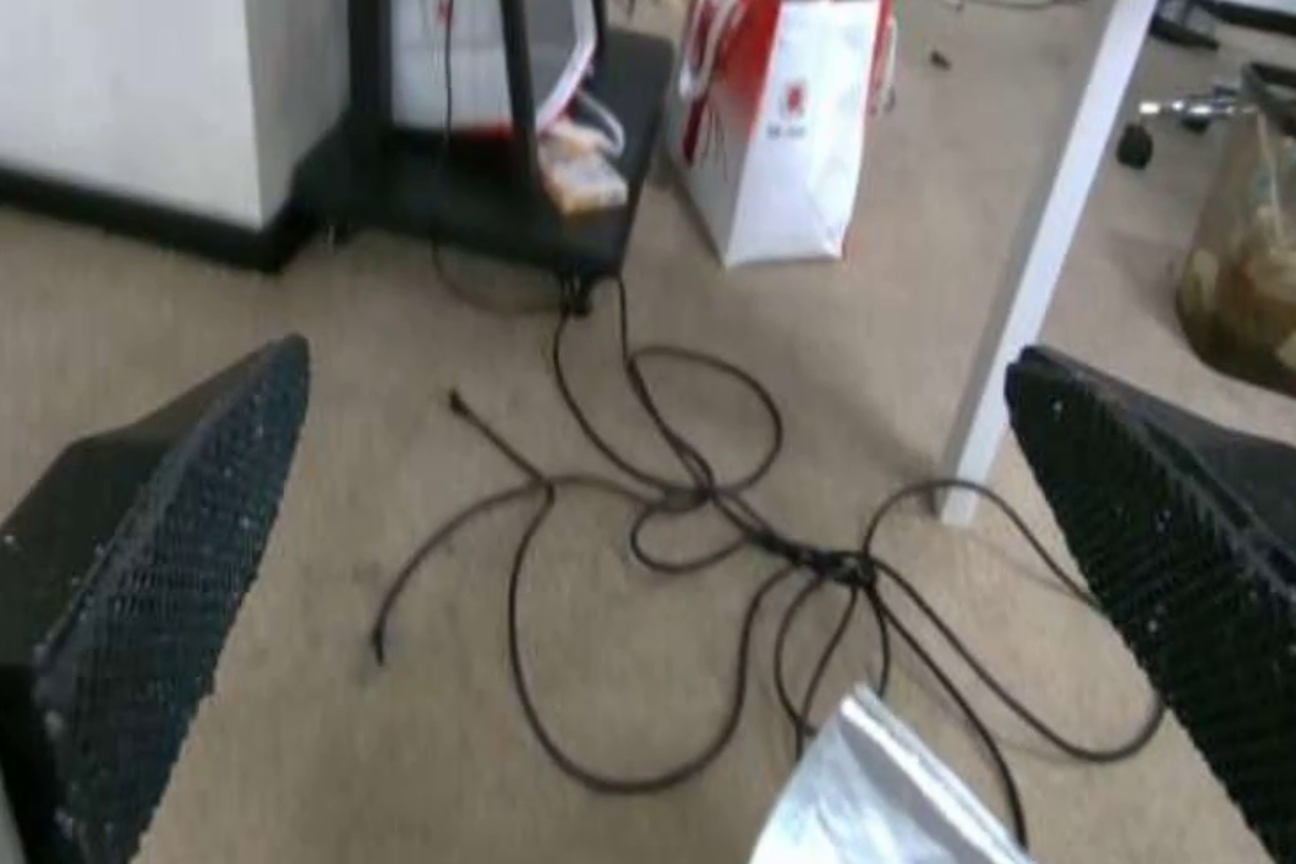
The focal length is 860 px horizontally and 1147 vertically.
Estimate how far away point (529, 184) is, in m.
1.095
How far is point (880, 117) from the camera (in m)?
1.676
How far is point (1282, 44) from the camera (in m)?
2.552
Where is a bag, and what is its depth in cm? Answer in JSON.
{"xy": [789, 44], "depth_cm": 108.4}
